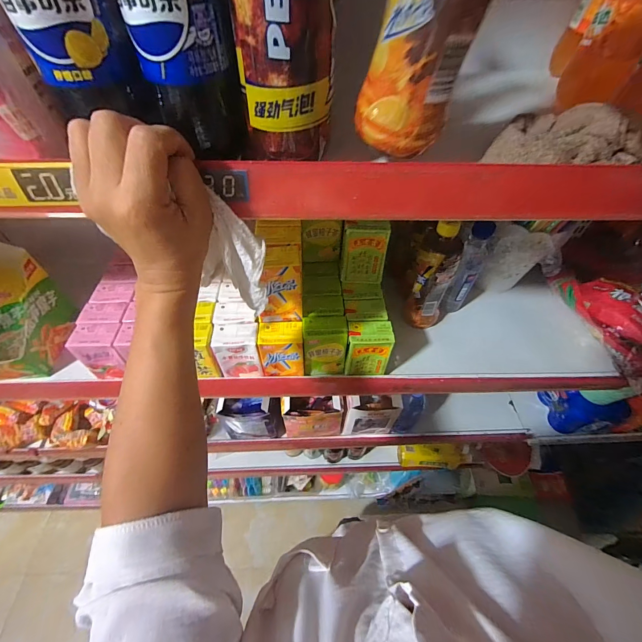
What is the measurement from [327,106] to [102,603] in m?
0.362

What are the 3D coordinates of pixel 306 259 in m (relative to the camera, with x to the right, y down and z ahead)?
(-0.025, -0.107, 0.550)

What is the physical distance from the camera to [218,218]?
0.793ft

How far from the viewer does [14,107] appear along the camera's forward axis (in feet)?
0.688

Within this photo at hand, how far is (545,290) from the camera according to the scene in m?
0.619

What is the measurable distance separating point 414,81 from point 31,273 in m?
0.589

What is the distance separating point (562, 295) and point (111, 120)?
2.317ft

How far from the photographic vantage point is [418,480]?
1.170m

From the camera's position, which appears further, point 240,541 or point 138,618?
point 240,541

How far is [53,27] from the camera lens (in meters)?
0.180

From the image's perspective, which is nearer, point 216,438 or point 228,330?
point 228,330

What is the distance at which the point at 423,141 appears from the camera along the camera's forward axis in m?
0.227

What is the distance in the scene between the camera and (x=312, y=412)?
681 millimetres

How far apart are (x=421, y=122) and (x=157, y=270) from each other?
0.213 m

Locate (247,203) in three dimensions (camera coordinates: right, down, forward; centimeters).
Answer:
(-5.7, -9.2, 24.8)

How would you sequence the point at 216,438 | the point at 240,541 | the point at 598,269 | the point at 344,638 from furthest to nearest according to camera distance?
the point at 240,541 > the point at 216,438 > the point at 598,269 > the point at 344,638

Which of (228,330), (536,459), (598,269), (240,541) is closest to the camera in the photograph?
(228,330)

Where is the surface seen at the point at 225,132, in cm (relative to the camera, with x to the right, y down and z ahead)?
(-7.2, -14.2, 24.0)

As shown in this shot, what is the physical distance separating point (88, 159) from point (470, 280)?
0.540m

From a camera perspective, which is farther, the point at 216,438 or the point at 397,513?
the point at 397,513

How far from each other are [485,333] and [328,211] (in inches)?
21.68

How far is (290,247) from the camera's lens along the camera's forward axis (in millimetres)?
423

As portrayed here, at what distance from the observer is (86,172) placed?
7.82 inches
